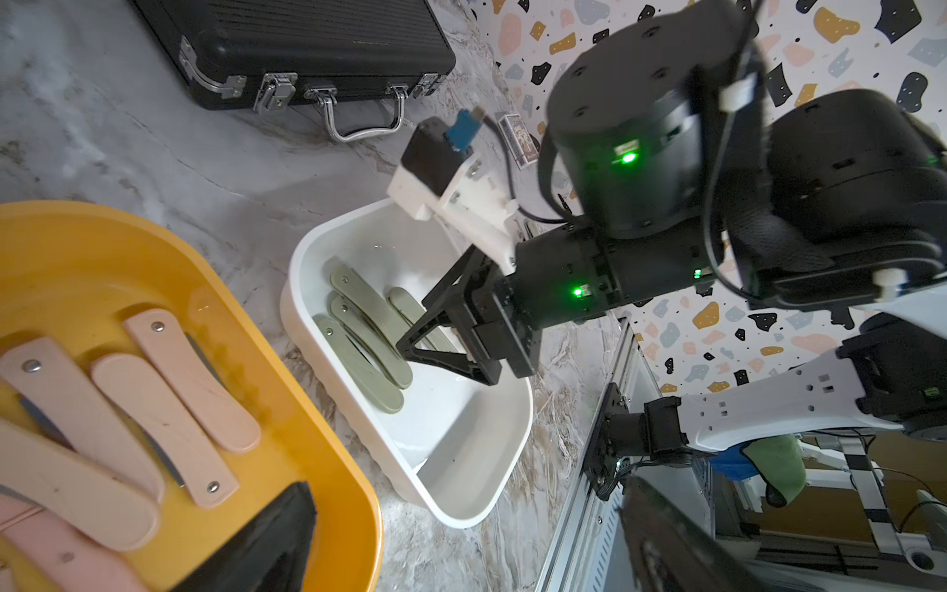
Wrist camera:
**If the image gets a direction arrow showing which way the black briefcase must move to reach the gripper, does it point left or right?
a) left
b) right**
b) right

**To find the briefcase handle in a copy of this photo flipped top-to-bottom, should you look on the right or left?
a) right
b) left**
b) left

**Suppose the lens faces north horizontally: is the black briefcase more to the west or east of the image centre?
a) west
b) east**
a) west

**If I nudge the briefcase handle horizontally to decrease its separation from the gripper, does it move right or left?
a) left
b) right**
b) right

